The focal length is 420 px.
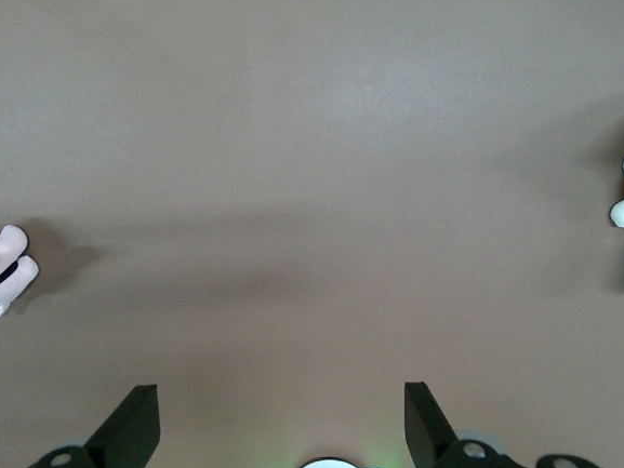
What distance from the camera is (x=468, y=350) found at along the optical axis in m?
0.673

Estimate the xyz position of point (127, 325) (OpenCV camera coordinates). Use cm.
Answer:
(-30.3, 15.1, 68.0)

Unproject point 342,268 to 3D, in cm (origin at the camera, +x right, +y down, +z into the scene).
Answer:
(4.7, 5.4, 65.0)

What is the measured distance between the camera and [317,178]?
624 millimetres

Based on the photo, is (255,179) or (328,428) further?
(328,428)

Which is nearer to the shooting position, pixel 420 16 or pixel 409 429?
pixel 409 429

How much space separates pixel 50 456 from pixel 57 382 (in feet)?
2.412

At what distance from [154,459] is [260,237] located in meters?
0.454

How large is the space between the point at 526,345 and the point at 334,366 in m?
0.310

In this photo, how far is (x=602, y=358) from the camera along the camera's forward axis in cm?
66.9

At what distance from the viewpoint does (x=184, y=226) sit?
64.4 cm

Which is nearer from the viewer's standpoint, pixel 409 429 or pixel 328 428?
pixel 409 429

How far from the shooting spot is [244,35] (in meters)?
0.585

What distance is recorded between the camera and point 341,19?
0.578 meters

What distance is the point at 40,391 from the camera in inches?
27.93

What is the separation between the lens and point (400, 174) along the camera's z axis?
619mm

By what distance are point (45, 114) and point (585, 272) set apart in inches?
33.50

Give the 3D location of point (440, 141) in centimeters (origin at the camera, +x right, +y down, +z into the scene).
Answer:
(18.6, -13.5, 60.8)

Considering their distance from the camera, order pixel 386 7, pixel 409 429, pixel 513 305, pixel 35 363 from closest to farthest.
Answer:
pixel 409 429
pixel 386 7
pixel 513 305
pixel 35 363

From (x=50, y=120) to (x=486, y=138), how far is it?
64.2 centimetres

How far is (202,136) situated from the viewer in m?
0.615

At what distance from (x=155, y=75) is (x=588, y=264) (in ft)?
2.320

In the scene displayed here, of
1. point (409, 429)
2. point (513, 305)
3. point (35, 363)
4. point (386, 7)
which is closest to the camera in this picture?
point (409, 429)
